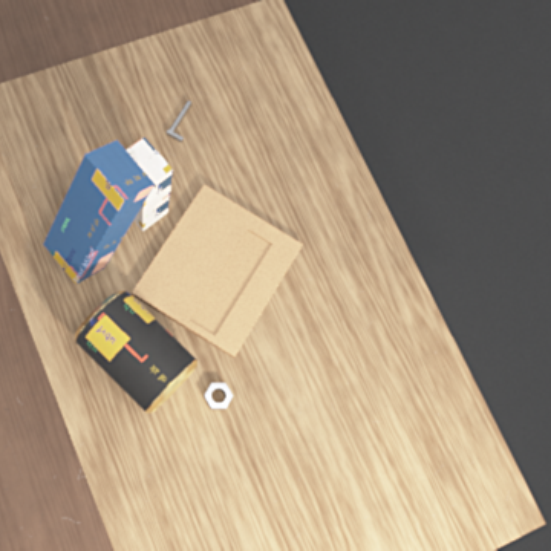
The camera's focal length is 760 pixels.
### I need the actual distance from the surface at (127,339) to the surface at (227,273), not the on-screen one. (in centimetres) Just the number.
15.2

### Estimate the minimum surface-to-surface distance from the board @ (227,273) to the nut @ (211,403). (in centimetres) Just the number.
3.1

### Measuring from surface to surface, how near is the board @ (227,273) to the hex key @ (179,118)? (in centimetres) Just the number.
6.0

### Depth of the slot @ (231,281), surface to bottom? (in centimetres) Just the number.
0.4

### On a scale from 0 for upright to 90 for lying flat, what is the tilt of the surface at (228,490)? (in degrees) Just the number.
90

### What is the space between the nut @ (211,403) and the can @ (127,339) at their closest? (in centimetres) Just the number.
2.4

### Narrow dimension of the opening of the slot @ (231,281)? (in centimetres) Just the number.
3.2

